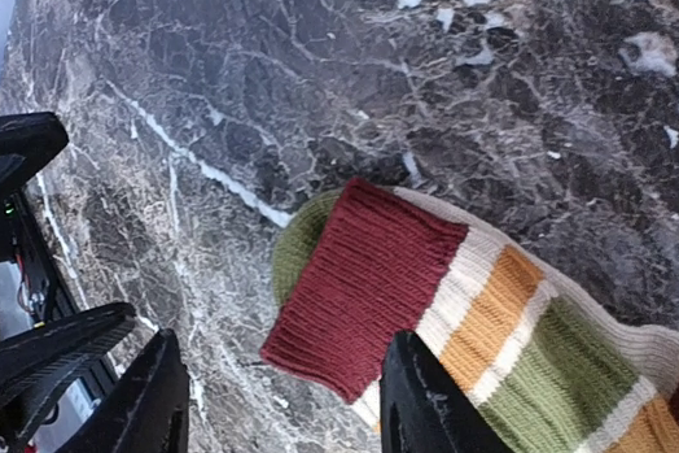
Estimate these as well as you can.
**Question:** Is the separation between the striped sock at <572, 386> and the tool tip below 3cm? True or false?
**Answer:** False.

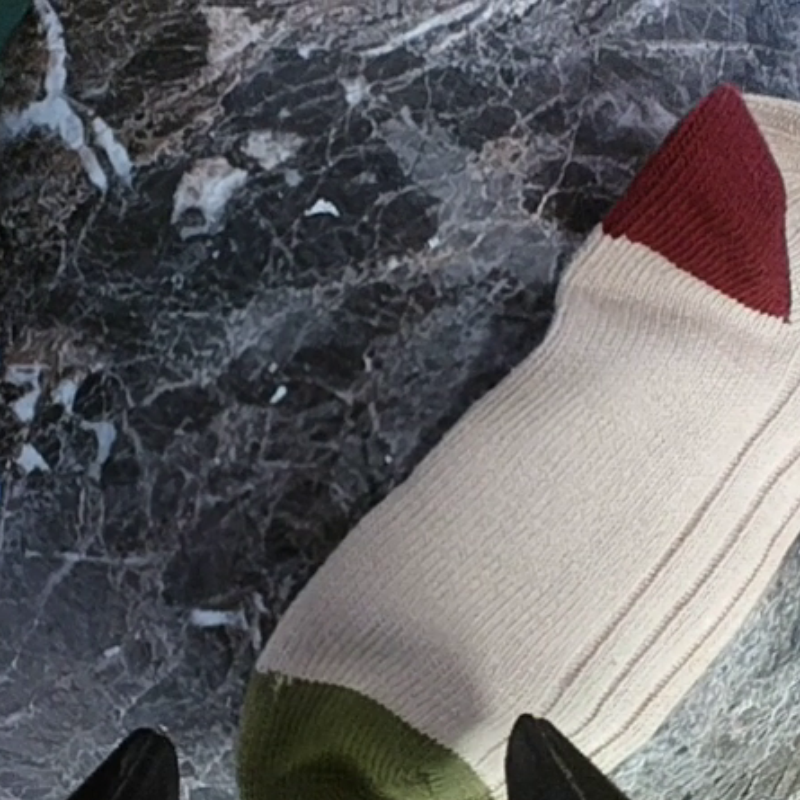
**Question:** Is the separation between the striped sock at <565, 563> and the tool tip below 9cm? True or false?
**Answer:** True.

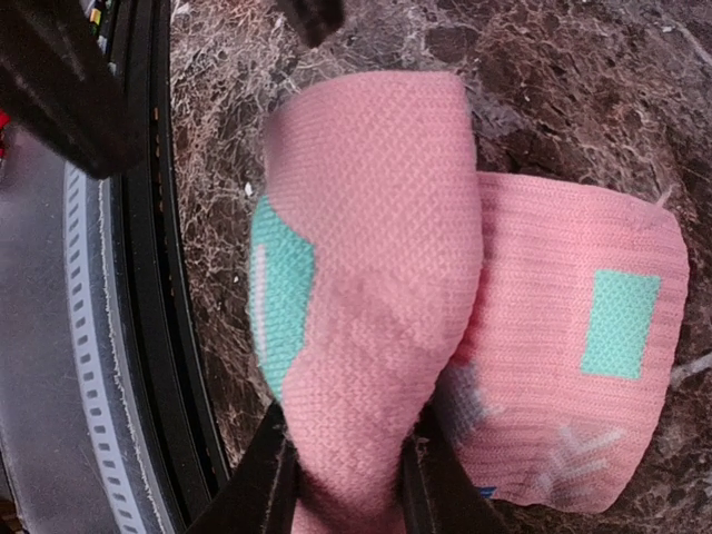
**Question:** Is the separation between the fabric at <547, 403> and the tool tip below 8cm? True or false?
**Answer:** True.

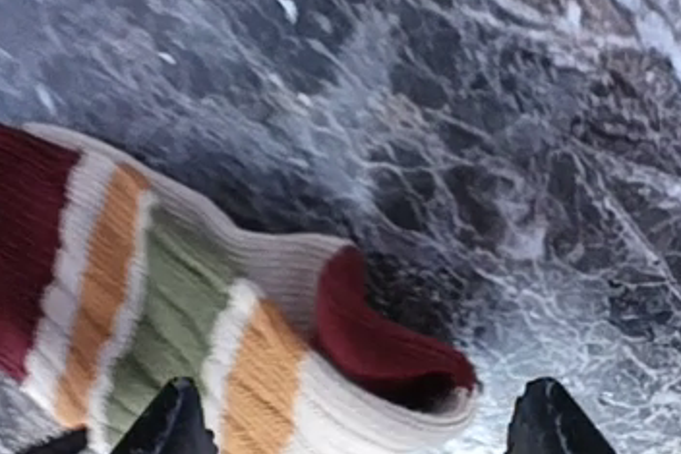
**Question:** Is the separation between the striped sock at <111, 284> and the tool tip below 20cm? True or false?
**Answer:** True.

